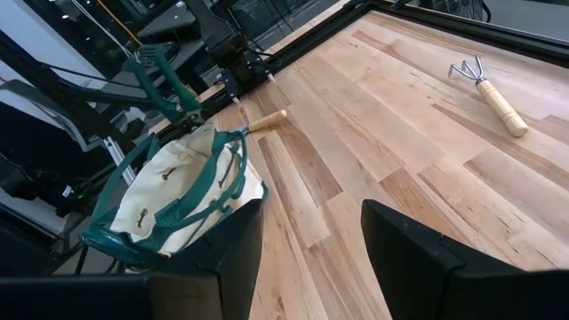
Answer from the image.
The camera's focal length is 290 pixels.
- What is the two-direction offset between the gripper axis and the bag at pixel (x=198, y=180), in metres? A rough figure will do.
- The gripper should go 0.11 meters to the left and 0.08 meters down.
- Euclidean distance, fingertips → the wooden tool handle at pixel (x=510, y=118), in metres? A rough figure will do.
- Distance is 0.34 meters.
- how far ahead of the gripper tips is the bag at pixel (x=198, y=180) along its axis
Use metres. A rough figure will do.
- Approximately 0.20 meters.
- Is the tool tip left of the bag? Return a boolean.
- false
